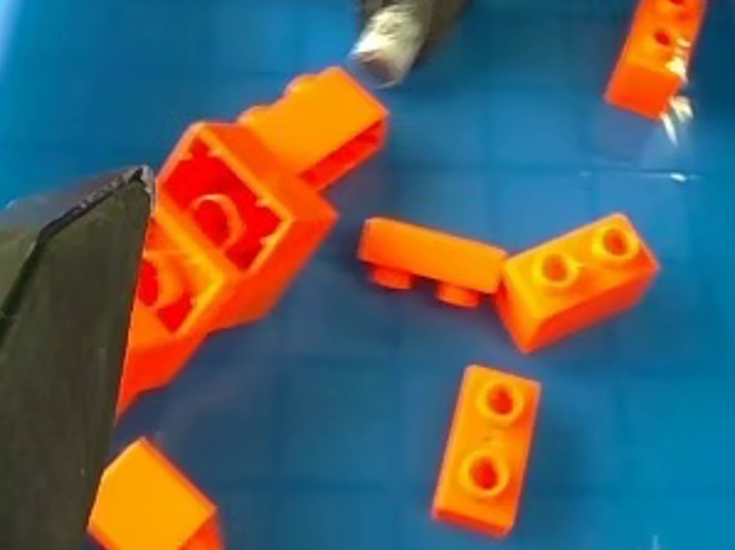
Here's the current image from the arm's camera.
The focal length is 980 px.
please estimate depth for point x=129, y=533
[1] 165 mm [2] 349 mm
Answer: 1
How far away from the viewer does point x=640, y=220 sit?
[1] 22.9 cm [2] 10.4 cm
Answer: 1
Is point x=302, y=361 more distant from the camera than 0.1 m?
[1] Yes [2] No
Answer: 1
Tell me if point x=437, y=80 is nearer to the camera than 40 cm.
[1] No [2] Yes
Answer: 2
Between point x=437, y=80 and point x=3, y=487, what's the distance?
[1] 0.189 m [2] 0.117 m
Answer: 1
